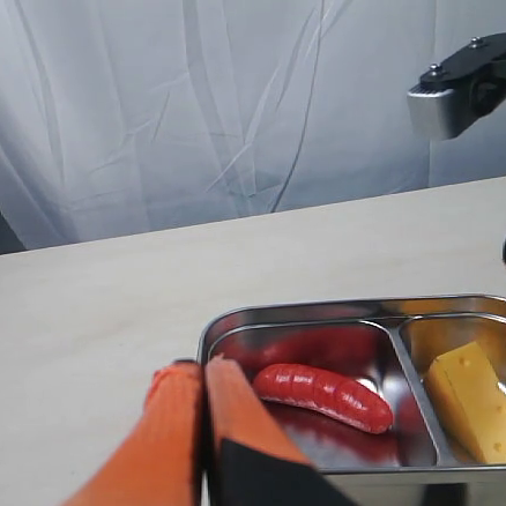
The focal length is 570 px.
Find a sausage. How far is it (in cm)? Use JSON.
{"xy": [325, 396], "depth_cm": 38.3}
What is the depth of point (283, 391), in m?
0.399
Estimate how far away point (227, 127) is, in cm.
75.9
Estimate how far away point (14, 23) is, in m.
0.666
